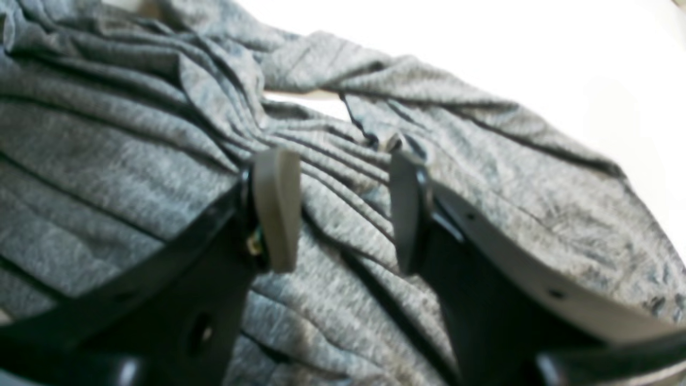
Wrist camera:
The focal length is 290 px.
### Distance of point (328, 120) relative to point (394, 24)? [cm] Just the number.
11.2

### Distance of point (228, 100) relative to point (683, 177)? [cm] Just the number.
36.5

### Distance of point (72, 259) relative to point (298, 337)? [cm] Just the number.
12.7

